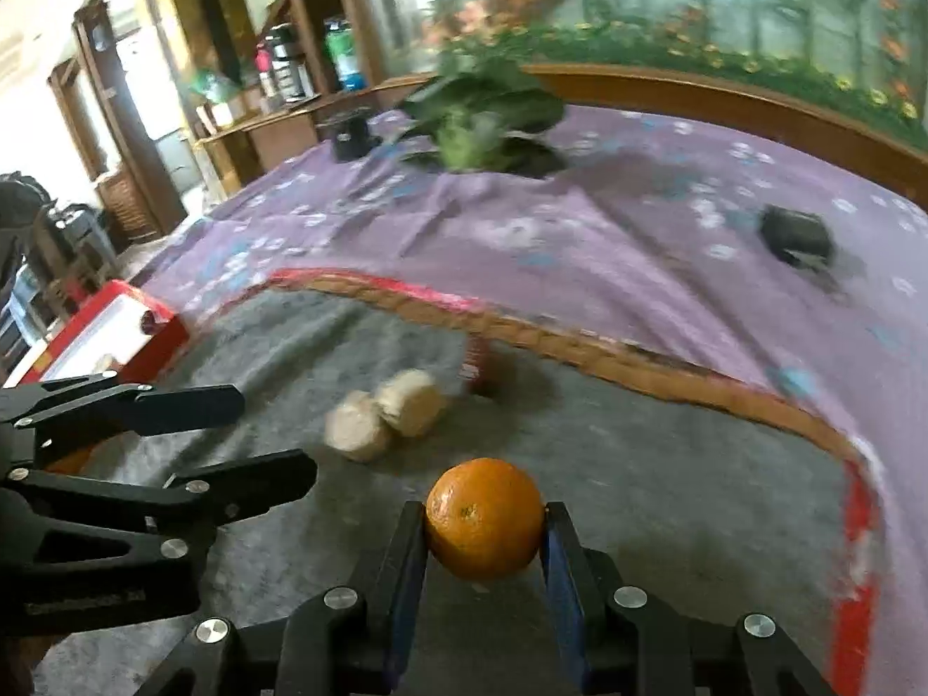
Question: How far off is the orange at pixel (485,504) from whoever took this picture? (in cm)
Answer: Approx. 10.6 cm

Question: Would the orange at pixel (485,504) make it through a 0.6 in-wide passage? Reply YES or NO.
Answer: NO

